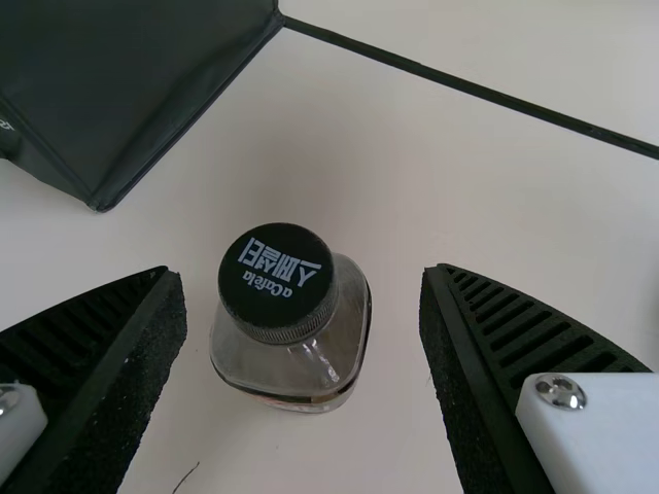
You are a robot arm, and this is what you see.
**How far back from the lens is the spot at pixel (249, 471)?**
~24.9 centimeters.

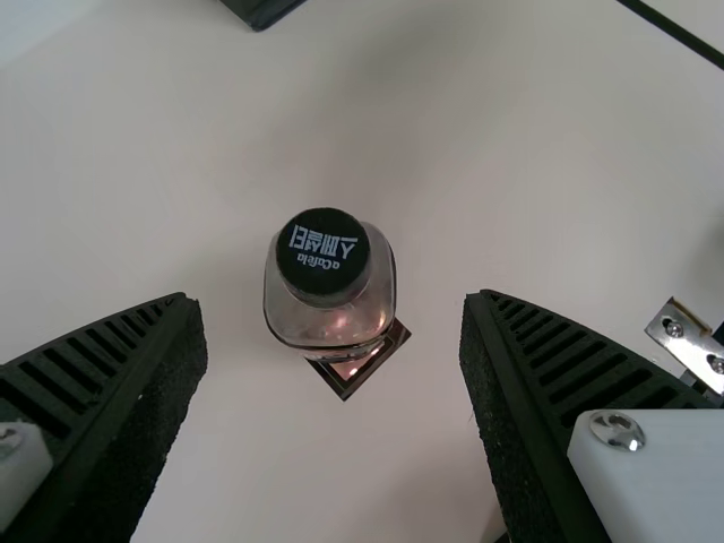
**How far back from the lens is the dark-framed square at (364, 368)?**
~32.7 centimeters.

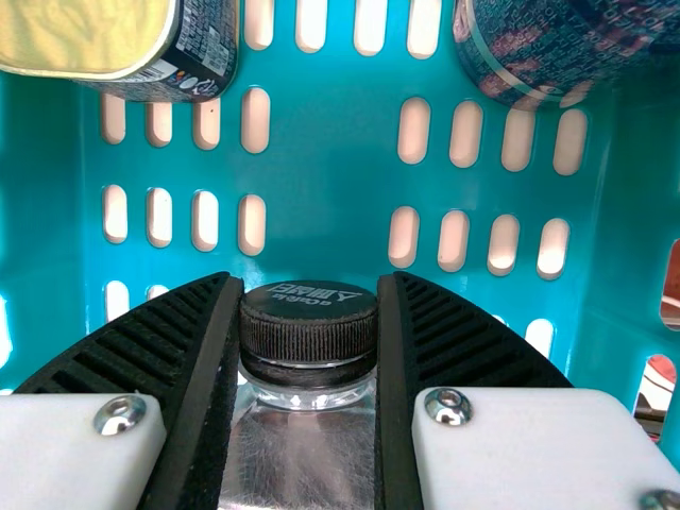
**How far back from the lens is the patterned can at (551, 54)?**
~9.5 centimeters.

